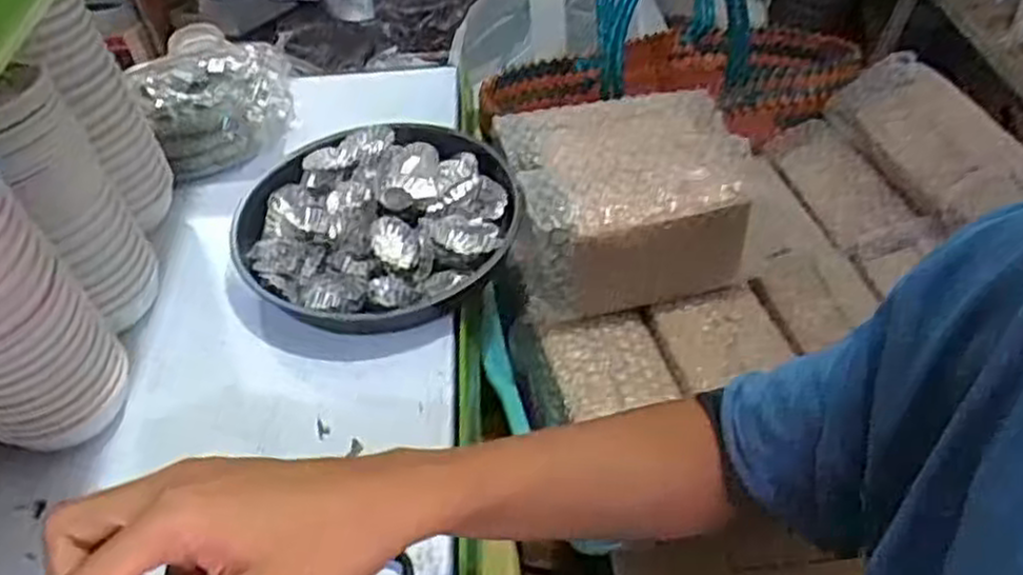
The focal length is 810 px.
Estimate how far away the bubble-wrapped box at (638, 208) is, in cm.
63.4
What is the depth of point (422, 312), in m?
0.60
